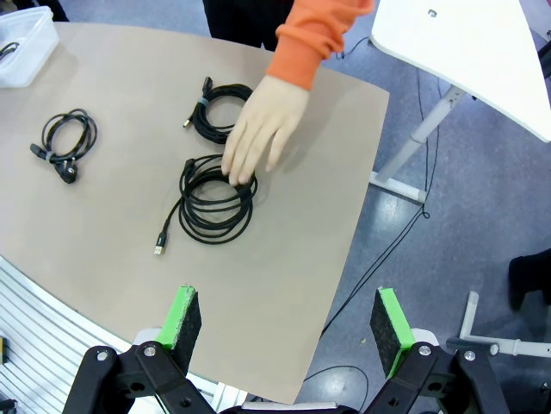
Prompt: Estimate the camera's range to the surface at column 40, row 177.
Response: 49.6 centimetres

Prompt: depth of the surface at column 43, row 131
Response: 51.1 centimetres

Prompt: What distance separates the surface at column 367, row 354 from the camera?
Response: 128.5 centimetres

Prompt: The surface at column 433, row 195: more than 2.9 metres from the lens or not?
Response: Nope

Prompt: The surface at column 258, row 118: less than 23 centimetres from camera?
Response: Nope

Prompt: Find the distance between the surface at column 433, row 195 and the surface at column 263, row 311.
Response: 136.0 centimetres

